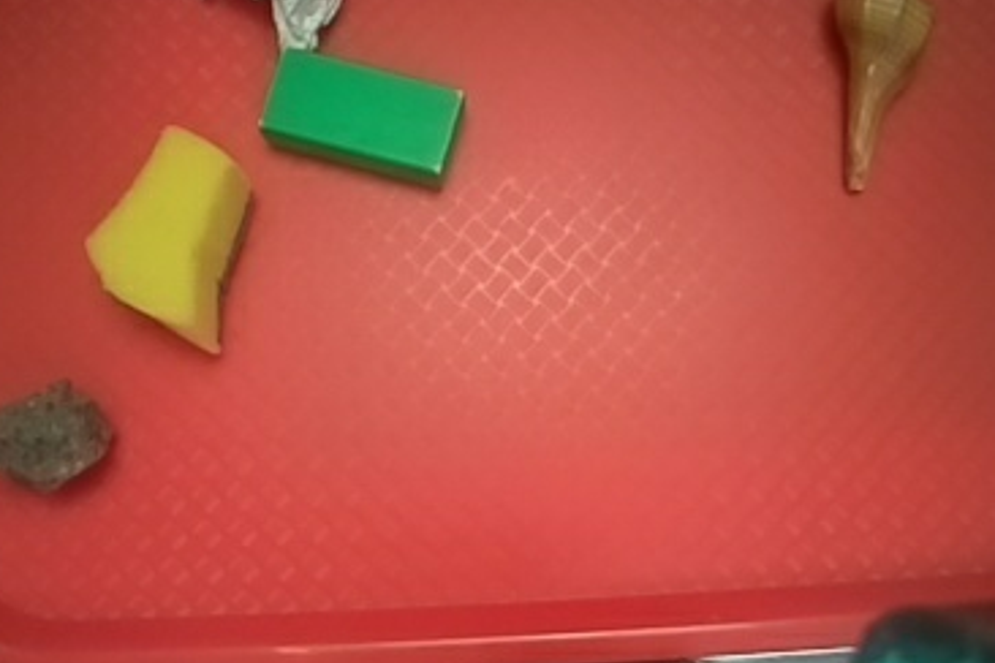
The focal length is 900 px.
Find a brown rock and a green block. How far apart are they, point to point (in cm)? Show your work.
Brown rock: at (42, 436), depth ≈ 27.7 cm
Green block: at (365, 120), depth ≈ 28.8 cm
Gap in the image plane ≈ 14.3 cm
Depth gap = 28.8 - 27.7 = 1.1 cm
Total distance = sqrt(gap in the image plane^2 + depth gap^2) = sqrt(14.3^2 + 1.1^2) = 14.3 cm
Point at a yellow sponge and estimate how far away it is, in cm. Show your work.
Location: (175, 240)
Opposite edges: (141, 315), (233, 157)
Size in pixels = sqrt((233 - 141)^2 + (315 - 157)^2) = 183 px
Physical size ≈ 5.6 cm
Depth = focal length * physical size / size in pixels = 900 * 5.6 / 183 = 27.5 cm
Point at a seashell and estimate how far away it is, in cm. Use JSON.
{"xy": [882, 50], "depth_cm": 28.9}
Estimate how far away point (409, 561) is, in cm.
28.9
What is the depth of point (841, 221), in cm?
30.1
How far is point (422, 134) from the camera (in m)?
0.288
